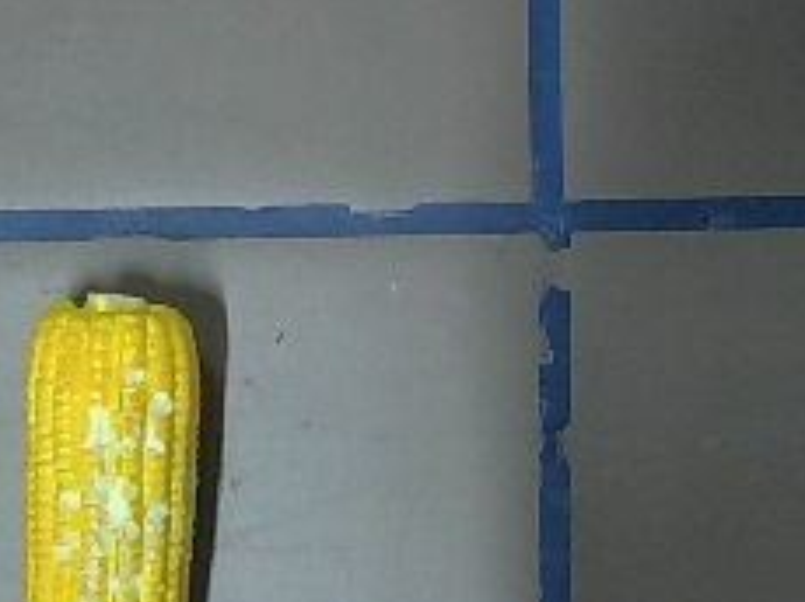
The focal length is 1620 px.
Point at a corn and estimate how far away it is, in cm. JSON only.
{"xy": [117, 355], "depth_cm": 47.3}
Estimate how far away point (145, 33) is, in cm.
50.1
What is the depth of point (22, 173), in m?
0.507
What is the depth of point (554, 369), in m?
0.512
